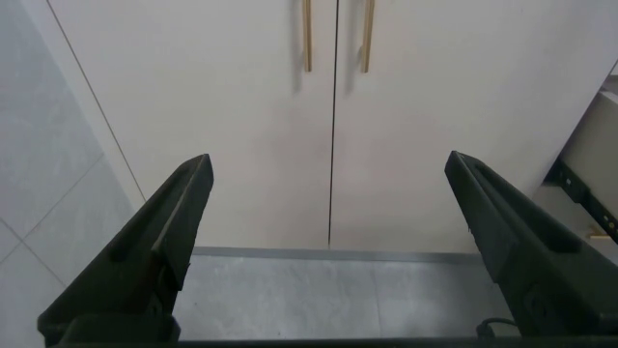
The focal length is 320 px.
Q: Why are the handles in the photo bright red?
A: They aren't red; they are a brass or gold colour.
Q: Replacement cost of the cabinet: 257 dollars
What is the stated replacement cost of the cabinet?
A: The stated replacement cost is 257 dollars.
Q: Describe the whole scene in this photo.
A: A pair of closed, pale cabinet doors with slim brass-coloured handles stands above a grey floor. Two dark gripper jaws reach in from the left and right, with nothing held between them. Part of a pale object with a dark edge shows at the right.
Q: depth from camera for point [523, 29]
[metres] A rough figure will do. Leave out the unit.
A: 0.43
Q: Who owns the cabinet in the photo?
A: Can't tell from the photo.
